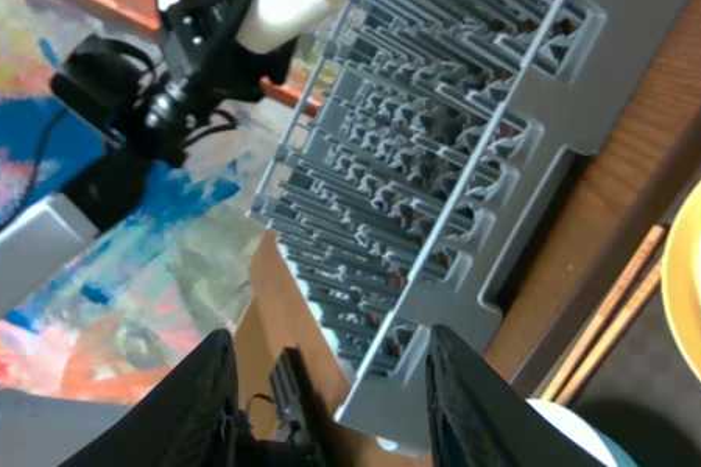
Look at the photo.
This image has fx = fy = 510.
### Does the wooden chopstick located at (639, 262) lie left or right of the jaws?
From what I can see, right.

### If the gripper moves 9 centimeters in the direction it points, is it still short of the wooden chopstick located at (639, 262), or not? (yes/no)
Yes.

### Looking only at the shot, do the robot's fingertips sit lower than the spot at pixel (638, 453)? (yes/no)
No.

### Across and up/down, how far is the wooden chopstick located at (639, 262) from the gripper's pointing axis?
You'd move 21.5 centimeters to the right and 11.9 centimeters down.

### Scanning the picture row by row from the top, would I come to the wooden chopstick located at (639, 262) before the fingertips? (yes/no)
Yes.

